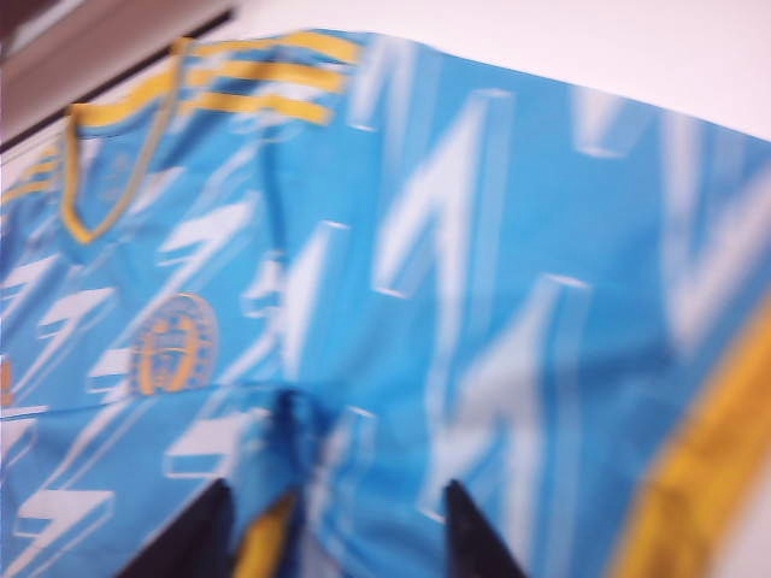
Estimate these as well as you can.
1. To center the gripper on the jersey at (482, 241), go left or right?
Right
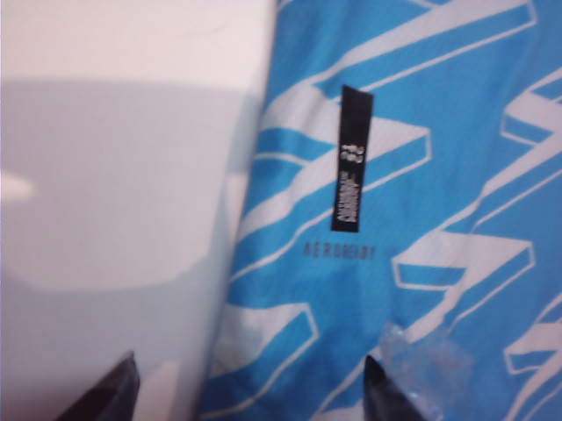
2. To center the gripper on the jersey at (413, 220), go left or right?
Right
